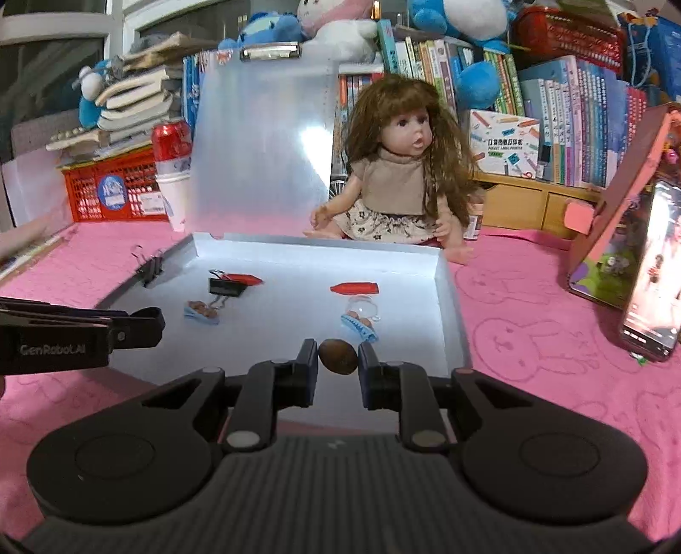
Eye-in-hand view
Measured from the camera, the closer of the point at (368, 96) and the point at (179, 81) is the point at (368, 96).
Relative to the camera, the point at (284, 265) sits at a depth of 35 cm.
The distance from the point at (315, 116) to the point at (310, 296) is 28 cm.
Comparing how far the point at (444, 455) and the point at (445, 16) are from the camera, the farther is the point at (445, 16).
